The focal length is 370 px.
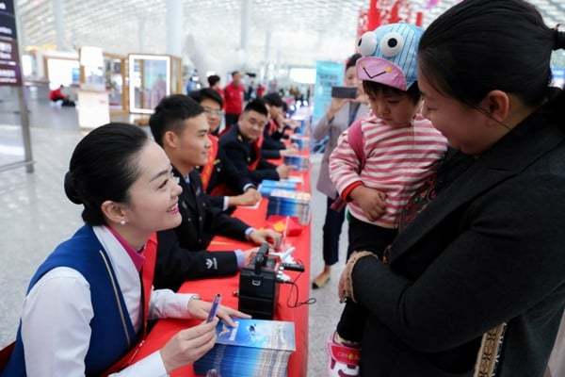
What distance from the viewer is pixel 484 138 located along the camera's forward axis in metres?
0.61

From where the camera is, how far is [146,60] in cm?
892

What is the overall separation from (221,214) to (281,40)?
29.5 metres

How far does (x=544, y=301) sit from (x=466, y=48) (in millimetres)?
410

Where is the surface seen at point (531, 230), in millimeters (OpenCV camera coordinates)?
(335, 56, 501)

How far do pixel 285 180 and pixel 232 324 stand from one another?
213 cm

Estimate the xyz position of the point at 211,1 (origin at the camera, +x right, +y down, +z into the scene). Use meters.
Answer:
(-3.48, -9.15, 18.25)

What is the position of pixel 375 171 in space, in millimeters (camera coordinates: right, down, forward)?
(274, -51, 1102)

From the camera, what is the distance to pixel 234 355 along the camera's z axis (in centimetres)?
90

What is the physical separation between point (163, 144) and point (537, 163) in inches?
64.1

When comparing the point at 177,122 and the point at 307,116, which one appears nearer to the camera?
the point at 177,122

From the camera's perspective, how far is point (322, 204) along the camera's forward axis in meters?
4.64

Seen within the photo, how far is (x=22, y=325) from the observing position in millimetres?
821

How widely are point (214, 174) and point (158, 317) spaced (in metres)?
1.94

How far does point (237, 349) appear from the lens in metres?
0.90

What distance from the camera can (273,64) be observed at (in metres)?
26.8

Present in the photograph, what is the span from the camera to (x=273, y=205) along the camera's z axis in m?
2.19

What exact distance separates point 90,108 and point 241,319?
9366 millimetres

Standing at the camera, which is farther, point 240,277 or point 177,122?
point 177,122

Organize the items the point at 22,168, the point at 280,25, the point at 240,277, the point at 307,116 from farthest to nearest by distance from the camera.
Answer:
the point at 280,25, the point at 307,116, the point at 22,168, the point at 240,277

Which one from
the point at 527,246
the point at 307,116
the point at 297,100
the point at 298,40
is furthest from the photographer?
the point at 298,40

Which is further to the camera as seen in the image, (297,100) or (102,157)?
(297,100)

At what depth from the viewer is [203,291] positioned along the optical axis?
4.45ft
